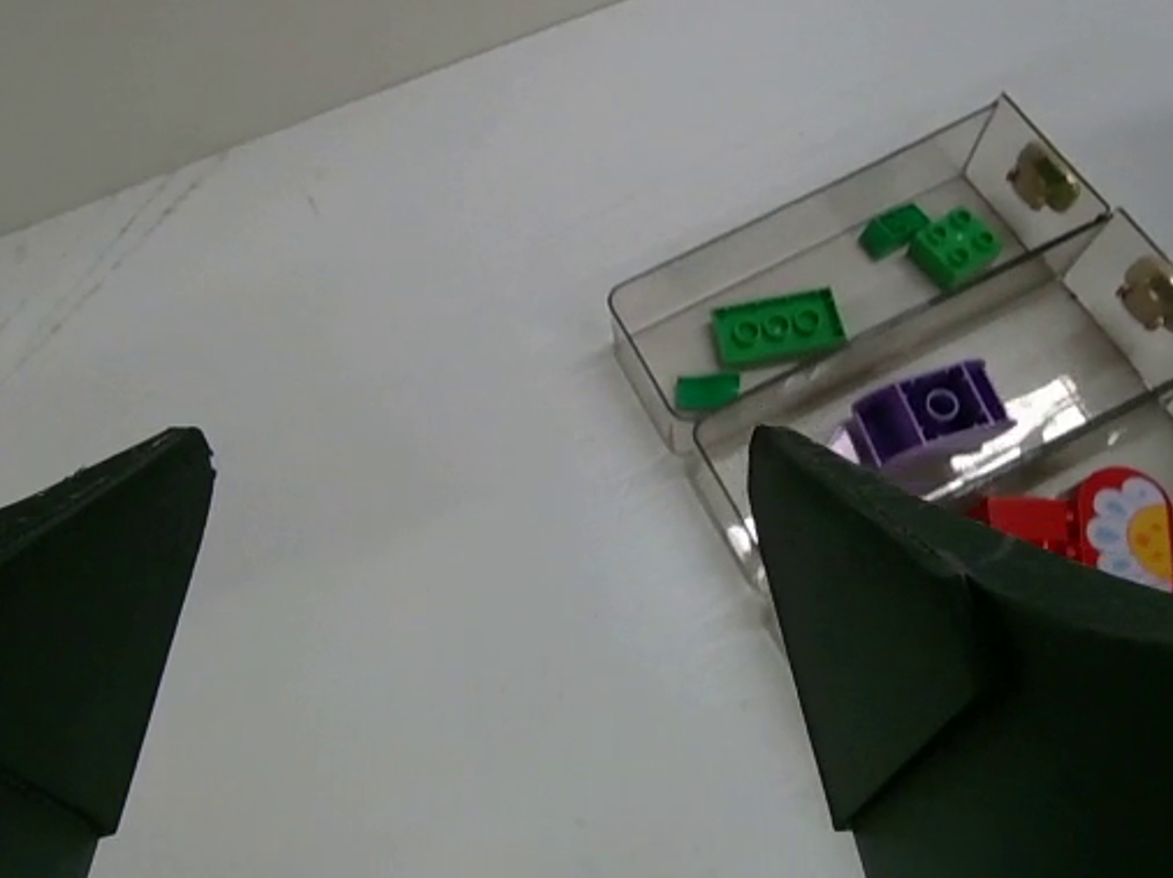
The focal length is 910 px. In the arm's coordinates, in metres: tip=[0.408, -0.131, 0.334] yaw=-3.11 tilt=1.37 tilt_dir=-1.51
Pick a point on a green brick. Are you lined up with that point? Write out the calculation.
Green brick: pixel (889, 230)
Going straight down, the gripper lands at: (597, 683)
Error right in the picture ≈ 0.169 m
Error up in the picture ≈ 0.221 m
Picture right, in the arm's axes = (cos(yaw), sin(yaw)) = (cos(-3.11), sin(-3.11)) = (-1.000, -0.032)
Picture up, in the arm's axes = (-sin(yaw), cos(yaw)) = (0.032, -1.000)
Move = error right * picture right + error up * picture up = 0.169 * (-1.000, -0.032) + 0.221 * (0.032, -1.000) = (-0.162, -0.226) m
Goal = tip + move = (0.408, -0.131) + (-0.162, -0.226) = (0.246, -0.357) m
Length of the move = sqrt((-0.162)^2 + (-0.226)^2) = 0.278 m
Lined up (within 0.02 m)? 0.278 >= 0.02, so no
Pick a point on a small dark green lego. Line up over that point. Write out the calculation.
Small dark green lego: pixel (761, 332)
Going straight down, the gripper lands at: (597, 683)
Error right in the picture ≈ 0.096 m
Error up in the picture ≈ 0.171 m
Picture right, in the arm's axes = (cos(yaw), sin(yaw)) = (cos(-3.11), sin(-3.11)) = (-1.000, -0.032)
Picture up, in the arm's axes = (-sin(yaw), cos(yaw)) = (0.032, -1.000)
Move = error right * picture right + error up * picture up = 0.096 * (-1.000, -0.032) + 0.171 * (0.032, -1.000) = (-0.091, -0.174) m
Goal = tip + move = (0.408, -0.131) + (-0.091, -0.174) = (0.317, -0.305) m
Length of the move = sqrt((-0.091)^2 + (-0.174)^2) = 0.196 m
Lined up before the move (within 0.02 m)? 0.196 >= 0.02, so no
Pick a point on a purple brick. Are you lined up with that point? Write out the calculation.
Purple brick: pixel (946, 408)
Going straight down, the gripper lands at: (597, 683)
Error right in the picture ≈ 0.165 m
Error up in the picture ≈ 0.104 m
Picture right, in the arm's axes = (cos(yaw), sin(yaw)) = (cos(-3.11), sin(-3.11)) = (-1.000, -0.032)
Picture up, in the arm's axes = (-sin(yaw), cos(yaw)) = (0.032, -1.000)
Move = error right * picture right + error up * picture up = 0.165 * (-1.000, -0.032) + 0.104 * (0.032, -1.000) = (-0.162, -0.109) m
Goal = tip + move = (0.408, -0.131) + (-0.162, -0.109) = (0.246, -0.240) m
Length of the move = sqrt((-0.162)^2 + (-0.109)^2) = 0.195 m
Lined up (within 0.02 m)? 0.195 >= 0.02, so no
